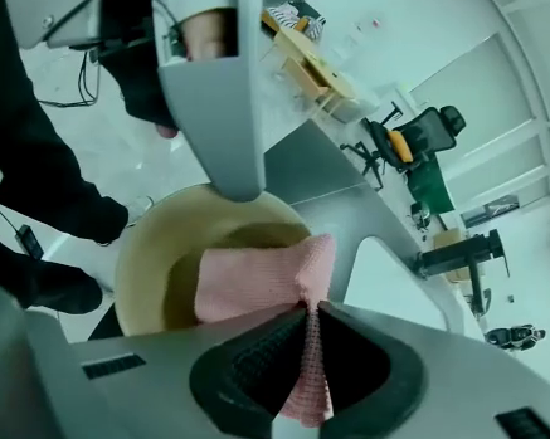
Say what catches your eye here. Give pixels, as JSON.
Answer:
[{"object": "pink cloth", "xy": [254, 278]}, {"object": "cream bowl", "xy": [152, 257]}]

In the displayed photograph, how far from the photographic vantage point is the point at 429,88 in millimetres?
1799

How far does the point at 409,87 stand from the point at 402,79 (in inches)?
6.40

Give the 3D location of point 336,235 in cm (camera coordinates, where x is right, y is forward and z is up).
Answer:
(7.9, 23.6, -2.2)

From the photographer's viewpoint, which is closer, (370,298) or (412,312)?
(370,298)

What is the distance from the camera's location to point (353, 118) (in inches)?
84.19

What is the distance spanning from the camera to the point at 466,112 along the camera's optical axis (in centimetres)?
169.8

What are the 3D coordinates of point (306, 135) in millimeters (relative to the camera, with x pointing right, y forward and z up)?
(47, 283, 136)

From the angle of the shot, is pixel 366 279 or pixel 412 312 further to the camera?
pixel 412 312

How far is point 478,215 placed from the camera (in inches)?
103.28

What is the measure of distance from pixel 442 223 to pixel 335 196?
4.329 meters

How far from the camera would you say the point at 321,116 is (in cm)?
192.5

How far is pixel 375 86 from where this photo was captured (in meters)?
2.151

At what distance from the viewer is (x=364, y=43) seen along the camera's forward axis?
1799mm

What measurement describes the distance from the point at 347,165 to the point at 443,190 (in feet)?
10.090

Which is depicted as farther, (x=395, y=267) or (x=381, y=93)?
(x=381, y=93)

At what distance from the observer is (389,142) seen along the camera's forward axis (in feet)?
5.071

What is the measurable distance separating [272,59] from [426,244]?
10.761 ft
